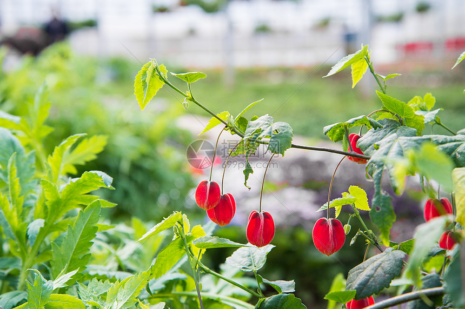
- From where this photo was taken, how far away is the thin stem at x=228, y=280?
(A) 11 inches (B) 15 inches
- (B)
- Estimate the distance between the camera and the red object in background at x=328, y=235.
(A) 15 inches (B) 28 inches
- (A)
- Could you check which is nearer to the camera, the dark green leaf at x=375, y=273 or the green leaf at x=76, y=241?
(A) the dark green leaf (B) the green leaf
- (A)
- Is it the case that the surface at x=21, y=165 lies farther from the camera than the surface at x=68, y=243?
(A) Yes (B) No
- (A)
